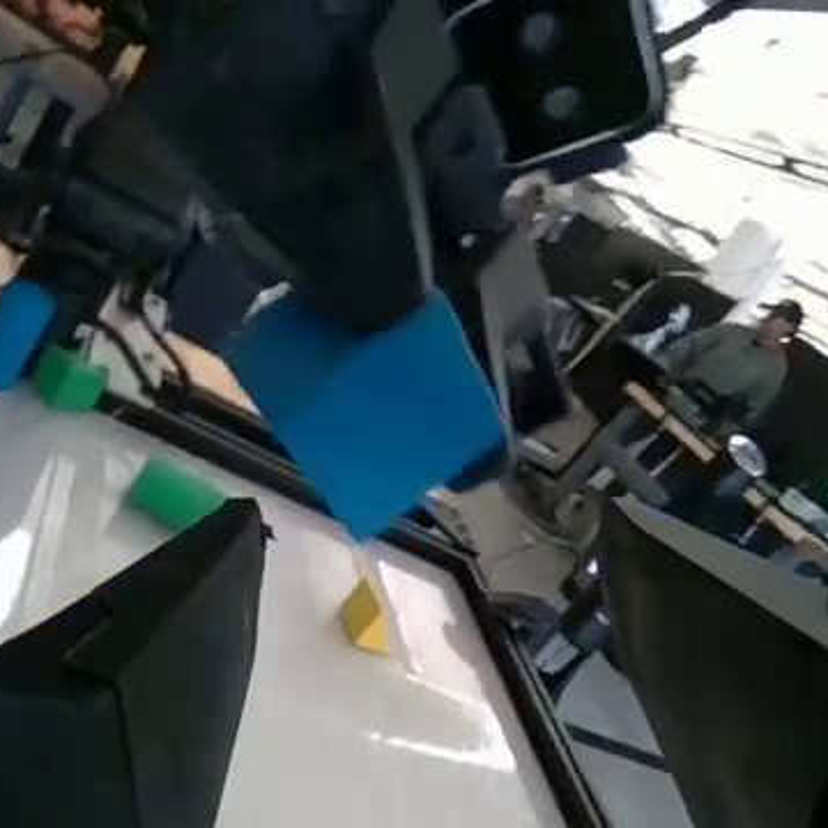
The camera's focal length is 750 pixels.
Compared with the fingertips, the cube @ <371, 433> sits off to the side by 0.3 in left.
